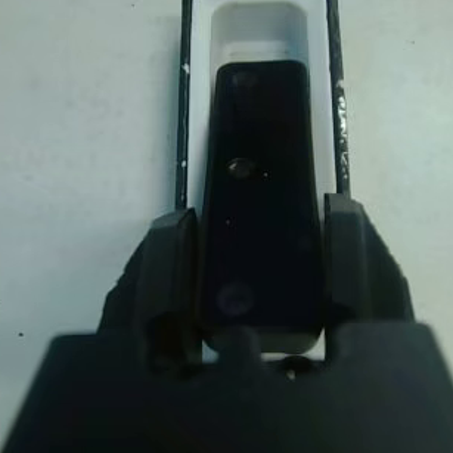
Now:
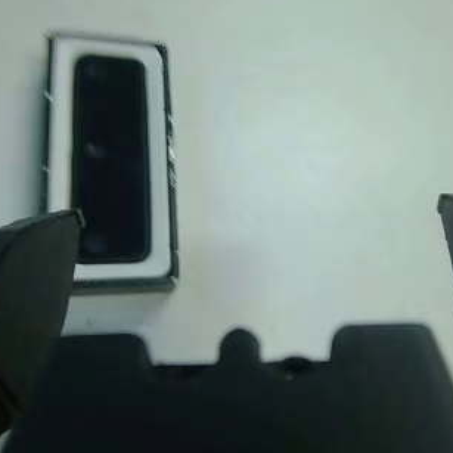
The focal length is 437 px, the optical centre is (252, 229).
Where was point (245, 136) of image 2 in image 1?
[437, 100]
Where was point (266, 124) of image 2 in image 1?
out of view
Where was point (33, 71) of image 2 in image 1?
[166, 36]
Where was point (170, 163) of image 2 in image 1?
[341, 145]
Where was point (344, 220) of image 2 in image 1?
out of view
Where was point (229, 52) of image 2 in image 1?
out of view
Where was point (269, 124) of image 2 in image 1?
out of view
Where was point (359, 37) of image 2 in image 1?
out of view
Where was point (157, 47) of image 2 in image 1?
out of view
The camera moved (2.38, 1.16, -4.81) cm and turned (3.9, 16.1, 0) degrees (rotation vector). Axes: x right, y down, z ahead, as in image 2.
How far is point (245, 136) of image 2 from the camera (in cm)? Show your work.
In image 1: (437, 100)
Lens distortion: small
With the camera's turn undone = (437, 100) rotated by (-3.9, -16.1, 0) degrees = (303, 140)
Shift in x = 303 - 245 = 58 px
Pixels from centre = 303 - 252 = 51 px
Depth = (focal length · move right - pixels from centre · move ahead) / shift = (437 · 2.38 - 51 · (-4.81)) / 58 = (1040.06 - (-245.31)) / 58 = 1285.37 / 58 = 22.2 cm
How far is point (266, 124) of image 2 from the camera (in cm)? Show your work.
In image 1: out of view, so can't triangulate
Estimated depth ≈ 23.0 cm
